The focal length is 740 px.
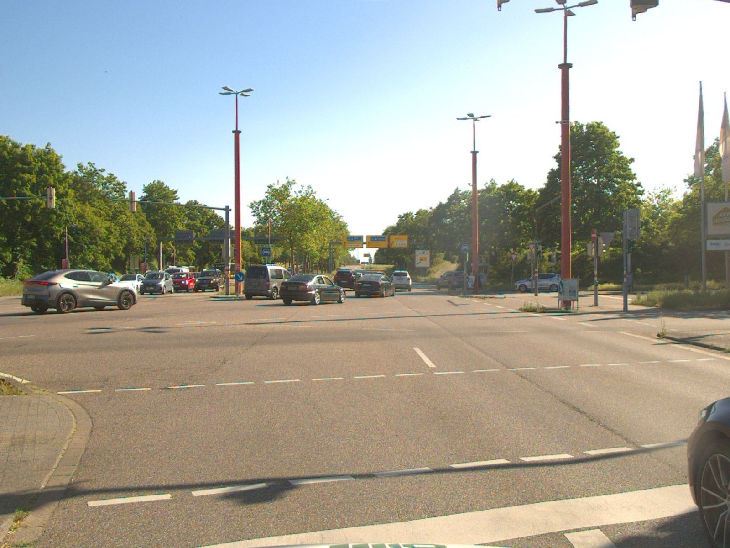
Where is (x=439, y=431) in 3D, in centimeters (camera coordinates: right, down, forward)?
(73, 148, 732)

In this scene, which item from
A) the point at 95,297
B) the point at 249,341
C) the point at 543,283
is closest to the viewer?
the point at 249,341

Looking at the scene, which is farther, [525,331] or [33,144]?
[33,144]

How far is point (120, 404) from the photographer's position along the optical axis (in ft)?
28.8

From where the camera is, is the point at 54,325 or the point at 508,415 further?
the point at 54,325

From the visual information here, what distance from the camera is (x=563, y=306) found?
101 ft

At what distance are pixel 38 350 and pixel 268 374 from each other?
581 centimetres

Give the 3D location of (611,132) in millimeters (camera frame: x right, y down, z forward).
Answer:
(22487, -12297, 67596)

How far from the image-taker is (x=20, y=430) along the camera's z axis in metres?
7.22

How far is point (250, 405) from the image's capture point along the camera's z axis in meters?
8.83

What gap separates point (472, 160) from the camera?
5523 centimetres

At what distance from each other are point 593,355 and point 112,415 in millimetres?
9411

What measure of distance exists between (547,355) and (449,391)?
4847 mm

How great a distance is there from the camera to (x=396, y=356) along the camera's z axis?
1378cm

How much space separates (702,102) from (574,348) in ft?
81.8

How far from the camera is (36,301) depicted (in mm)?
26486

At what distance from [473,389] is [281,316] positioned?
52.1ft

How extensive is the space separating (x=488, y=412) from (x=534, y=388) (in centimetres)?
214

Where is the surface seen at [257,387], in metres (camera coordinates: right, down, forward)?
(-1.49, 1.49, 10.13)

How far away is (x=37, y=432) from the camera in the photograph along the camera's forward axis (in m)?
7.18

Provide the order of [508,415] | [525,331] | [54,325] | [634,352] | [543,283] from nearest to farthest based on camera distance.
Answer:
[508,415], [634,352], [525,331], [54,325], [543,283]

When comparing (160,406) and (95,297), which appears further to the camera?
(95,297)

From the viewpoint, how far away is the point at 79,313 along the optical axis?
27.3 metres
